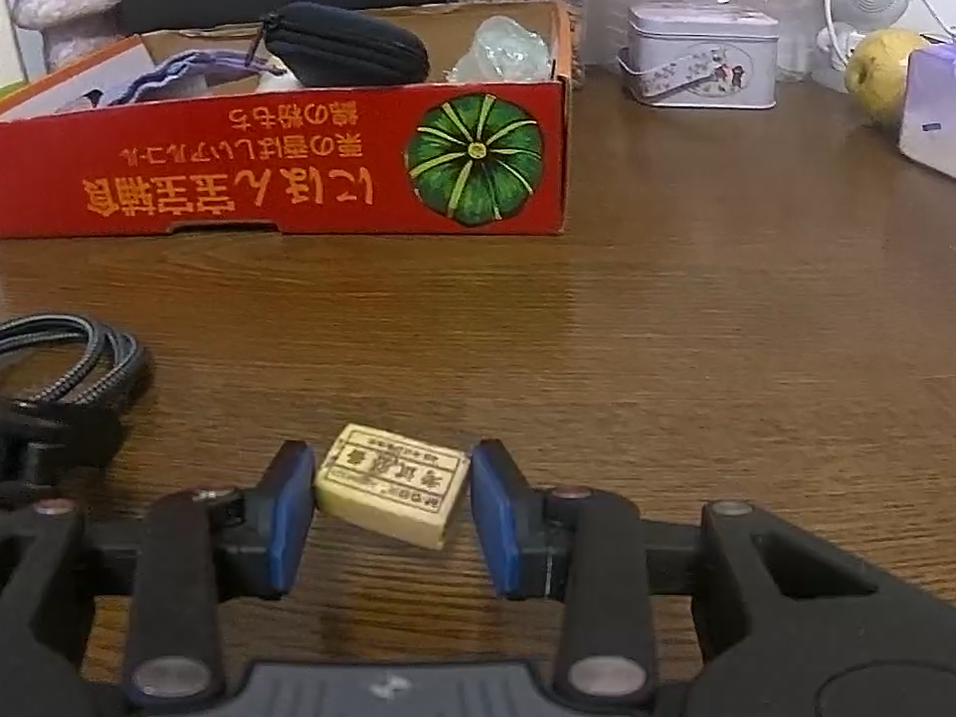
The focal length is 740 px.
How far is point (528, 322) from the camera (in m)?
0.265
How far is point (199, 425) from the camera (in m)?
0.232
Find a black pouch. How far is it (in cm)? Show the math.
Position in the image: (327, 45)
Opposite edges: (265, 44), (424, 44)
Span in pixels = 424 - 265 = 159 px
Actual span: about 6.5 cm
Distance = focal length * actual span / span in pixels = 740 * 6.5 / 159 = 30.3 cm
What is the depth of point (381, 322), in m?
0.274
